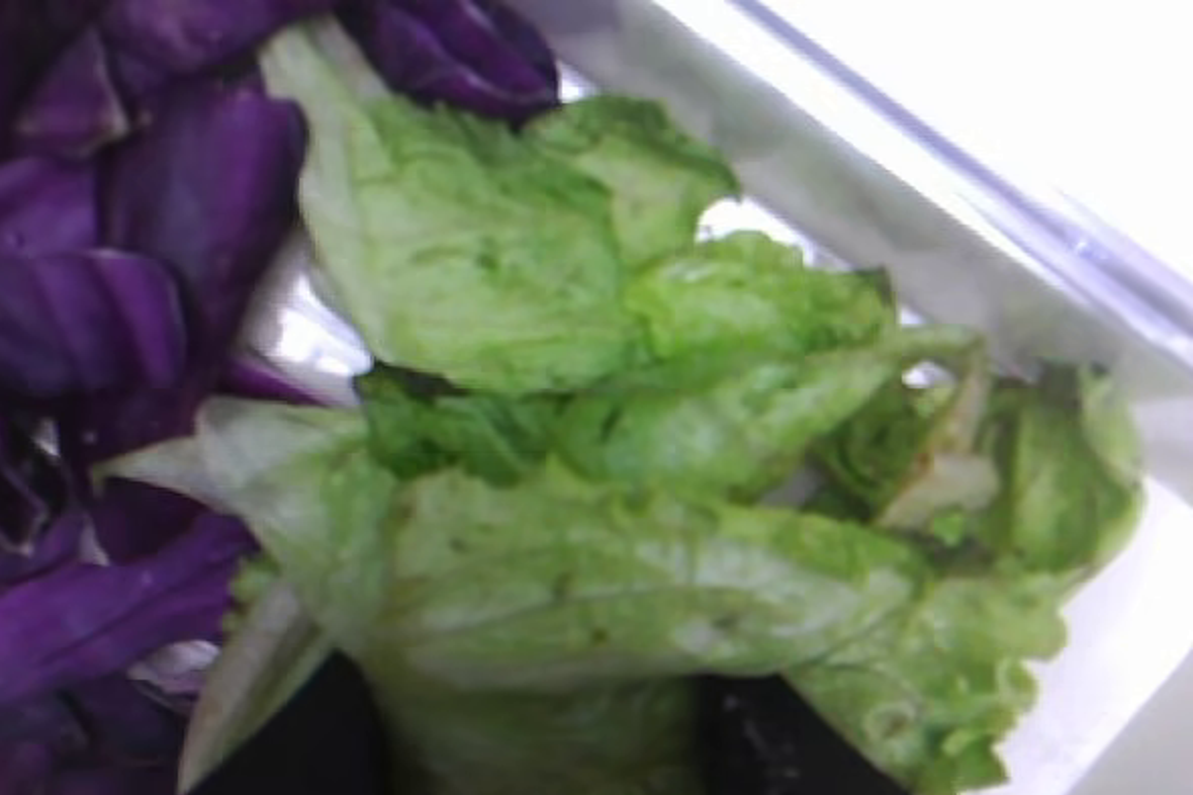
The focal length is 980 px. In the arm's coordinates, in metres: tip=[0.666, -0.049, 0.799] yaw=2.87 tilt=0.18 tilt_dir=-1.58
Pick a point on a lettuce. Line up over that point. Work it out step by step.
Lettuce: pixel (567, 569)
Spot straight below the gripper: (550, 728)
Error right in the image ≈ 0.002 m
Error up in the image ≈ 0.029 m
Image right, in the arm's axes = (cos(yaw), sin(yaw)) = (cos(2.87), sin(2.87)) = (-0.963, 0.268)
Image up, in the arm's axes = (-sin(yaw), cos(yaw)) = (-0.268, -0.963)
Move = error right × image right + error up × image up = 0.002 × (-0.963, 0.268) + 0.029 × (-0.268, -0.963) = (-0.010, -0.027) m
Target = tip + move = (0.666, -0.049) + (-0.010, -0.027) = (0.656, -0.076) m
Distance to move = √((-0.010)² + (-0.027)²) = 0.029 m
Lined up before moving (within 0.02 m)? 0.029 ≥ 0.02, so no
